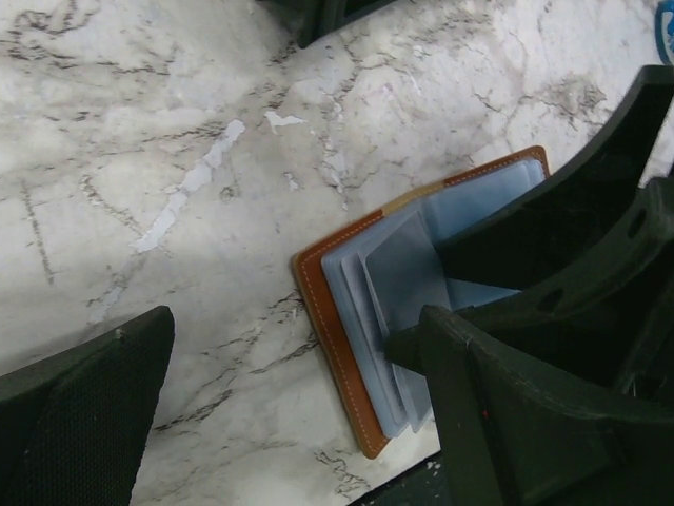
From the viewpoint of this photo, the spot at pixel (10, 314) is 5.1 inches away.
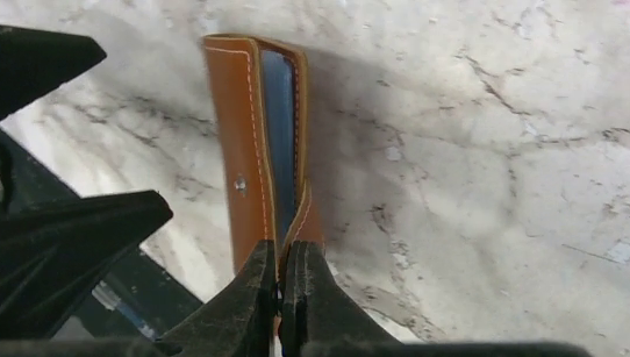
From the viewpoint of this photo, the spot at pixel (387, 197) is 8.0 inches away.
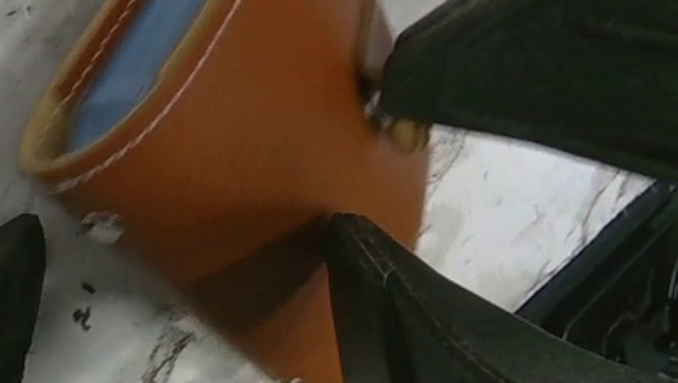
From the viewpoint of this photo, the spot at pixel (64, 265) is 6.0 inches away.
